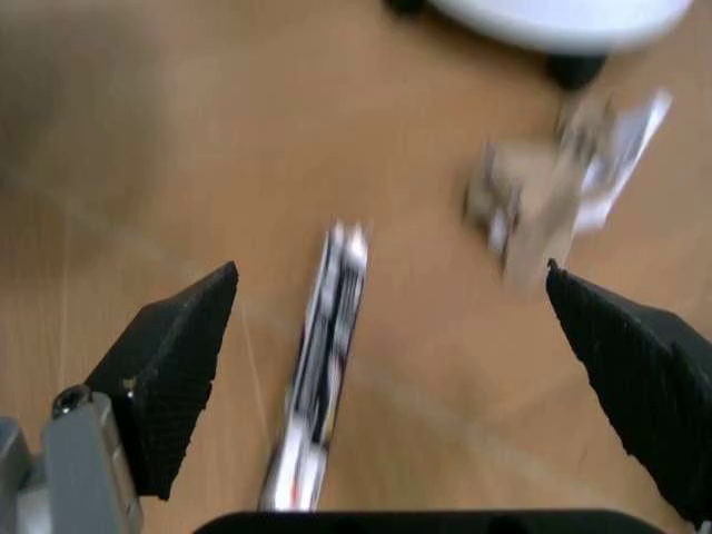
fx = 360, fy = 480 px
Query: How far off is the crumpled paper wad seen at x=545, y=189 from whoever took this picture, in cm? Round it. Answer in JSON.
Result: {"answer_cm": 31}
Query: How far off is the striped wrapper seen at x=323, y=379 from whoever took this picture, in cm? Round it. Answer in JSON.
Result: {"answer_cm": 25}
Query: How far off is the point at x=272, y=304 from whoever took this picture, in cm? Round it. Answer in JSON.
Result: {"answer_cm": 30}
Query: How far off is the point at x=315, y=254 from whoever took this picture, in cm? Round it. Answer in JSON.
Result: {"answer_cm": 32}
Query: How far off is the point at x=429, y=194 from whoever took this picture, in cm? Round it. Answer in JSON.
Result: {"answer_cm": 35}
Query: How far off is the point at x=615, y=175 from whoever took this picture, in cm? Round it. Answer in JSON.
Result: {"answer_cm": 31}
